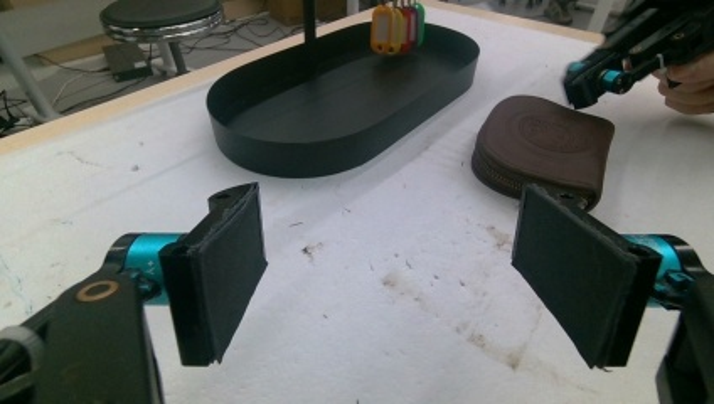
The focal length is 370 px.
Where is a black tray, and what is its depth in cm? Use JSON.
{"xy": [314, 106], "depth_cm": 33.4}
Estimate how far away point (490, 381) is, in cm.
15.4
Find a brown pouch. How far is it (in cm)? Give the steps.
Location: (541, 142)
Endpoints: (478, 134), (603, 168)
Apparent size = sqrt((603 - 478)**2 + (168 - 134)**2) = 130 px
True size ~ 8.2 cm
Distance from the camera = focal length * true size / apparent size = 370 * 8.2 / 130 = 23.3 cm
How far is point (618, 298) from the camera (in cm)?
6.9
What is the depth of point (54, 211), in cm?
22.9
